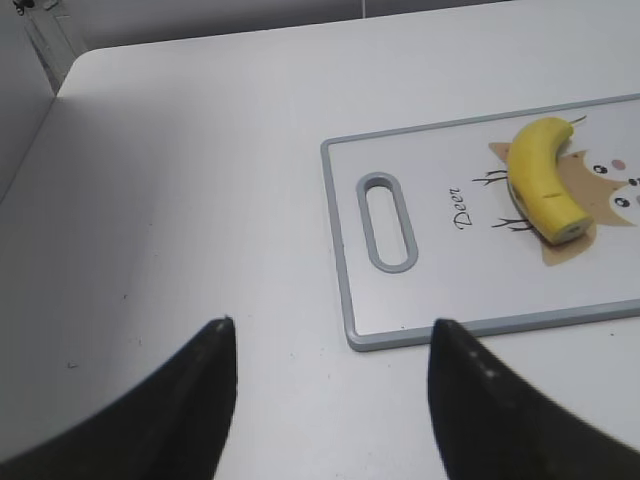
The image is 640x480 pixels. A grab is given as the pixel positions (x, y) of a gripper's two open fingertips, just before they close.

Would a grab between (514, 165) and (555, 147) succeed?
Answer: No

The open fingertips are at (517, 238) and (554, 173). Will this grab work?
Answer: No

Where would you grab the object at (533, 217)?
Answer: [[487, 177], [572, 188]]

